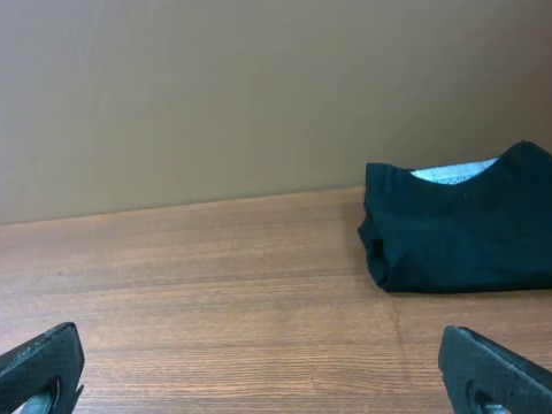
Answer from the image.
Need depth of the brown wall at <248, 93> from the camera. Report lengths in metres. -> Around 0.556 metres.
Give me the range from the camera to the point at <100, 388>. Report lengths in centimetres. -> About 32.0 centimetres from the camera.
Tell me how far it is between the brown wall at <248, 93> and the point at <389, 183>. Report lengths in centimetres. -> Around 24.2 centimetres.
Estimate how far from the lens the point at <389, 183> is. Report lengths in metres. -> About 0.510 metres from the camera.
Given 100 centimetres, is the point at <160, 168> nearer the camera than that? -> yep
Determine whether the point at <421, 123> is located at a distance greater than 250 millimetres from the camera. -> yep
